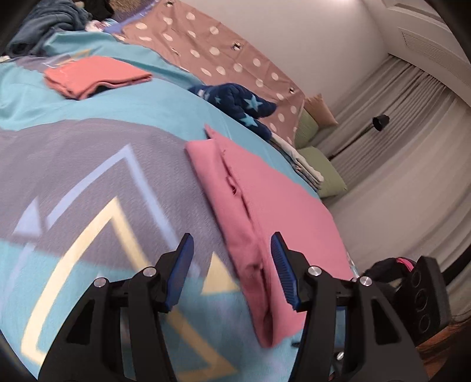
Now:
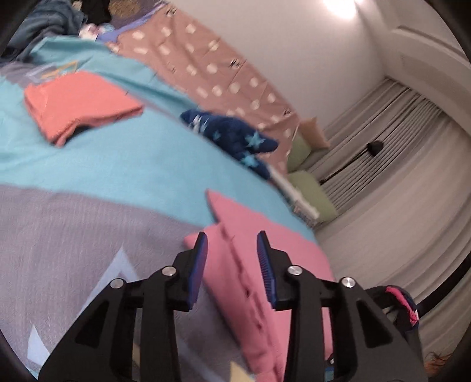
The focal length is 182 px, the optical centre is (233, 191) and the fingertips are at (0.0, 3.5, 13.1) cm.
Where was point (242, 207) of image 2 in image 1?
[239, 146]
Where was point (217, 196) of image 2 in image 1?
[214, 131]
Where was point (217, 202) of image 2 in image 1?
[213, 134]
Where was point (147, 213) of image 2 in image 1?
[152, 128]
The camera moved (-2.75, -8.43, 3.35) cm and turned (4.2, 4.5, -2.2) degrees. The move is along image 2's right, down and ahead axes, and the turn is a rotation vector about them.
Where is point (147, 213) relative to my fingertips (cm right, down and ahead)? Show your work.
Same point in image 1: (152, 128)
Lens distortion: too large to triangulate
Estimated depth ≈ 15.3 cm
Right of the camera ≈ -8.0 cm
Down from the camera ≈ 2.0 cm
Offset = (right, down, depth) − fingertips = (-8.0, 2.0, 15.3) − (0.0, 3.5, 13.1) = (-8.0, -1.5, 2.2) cm
Would closing now pinch that exact spot? no
